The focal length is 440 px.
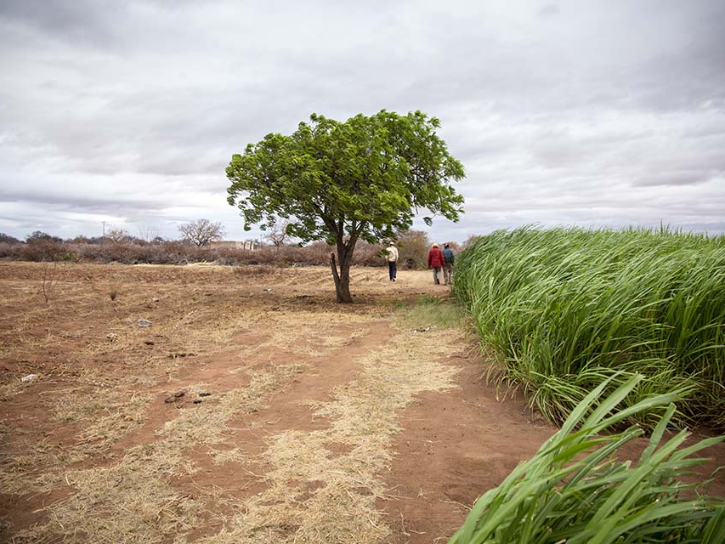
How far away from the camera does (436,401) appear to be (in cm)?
482

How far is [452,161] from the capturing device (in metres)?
12.7

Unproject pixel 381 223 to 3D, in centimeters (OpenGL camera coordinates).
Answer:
(48, 126, -1136)

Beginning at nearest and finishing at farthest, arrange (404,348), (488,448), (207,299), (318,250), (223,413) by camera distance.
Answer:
(488,448)
(223,413)
(404,348)
(207,299)
(318,250)

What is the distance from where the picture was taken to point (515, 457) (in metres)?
3.49

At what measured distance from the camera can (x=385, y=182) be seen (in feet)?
37.4

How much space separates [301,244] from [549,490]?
37.5ft

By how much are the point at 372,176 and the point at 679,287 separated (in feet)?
25.8

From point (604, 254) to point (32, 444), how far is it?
6.84 metres

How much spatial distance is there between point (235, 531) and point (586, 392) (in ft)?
11.2

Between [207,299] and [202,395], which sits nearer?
[202,395]

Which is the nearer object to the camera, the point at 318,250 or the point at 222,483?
the point at 222,483

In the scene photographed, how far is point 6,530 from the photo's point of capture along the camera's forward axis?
2.68 metres

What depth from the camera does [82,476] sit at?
3.30 m

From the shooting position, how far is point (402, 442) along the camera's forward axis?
12.6 feet

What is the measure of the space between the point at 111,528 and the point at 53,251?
91.8 ft

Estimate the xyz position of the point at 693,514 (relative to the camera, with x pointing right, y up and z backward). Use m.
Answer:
(1.14, -0.83, -1.49)

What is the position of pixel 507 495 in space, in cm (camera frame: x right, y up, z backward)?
(52, -80, -157)

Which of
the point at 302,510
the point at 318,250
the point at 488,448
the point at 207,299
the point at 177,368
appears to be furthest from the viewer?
the point at 318,250

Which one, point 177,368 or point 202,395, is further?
point 177,368

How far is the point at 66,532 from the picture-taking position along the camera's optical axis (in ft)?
8.70

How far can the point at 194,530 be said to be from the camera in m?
2.65

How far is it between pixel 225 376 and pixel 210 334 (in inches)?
109
